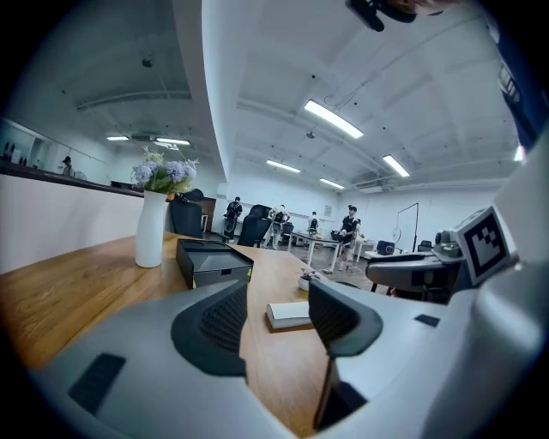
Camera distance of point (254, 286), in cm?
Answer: roughly 40.0 centimetres
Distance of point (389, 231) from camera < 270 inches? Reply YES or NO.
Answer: YES
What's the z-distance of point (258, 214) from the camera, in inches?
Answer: roughly 64.1 inches
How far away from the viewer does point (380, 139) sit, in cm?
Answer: roughly 267.3 centimetres
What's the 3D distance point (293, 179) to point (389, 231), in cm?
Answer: roughly 439.4 centimetres
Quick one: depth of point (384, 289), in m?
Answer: roughly 1.999 metres
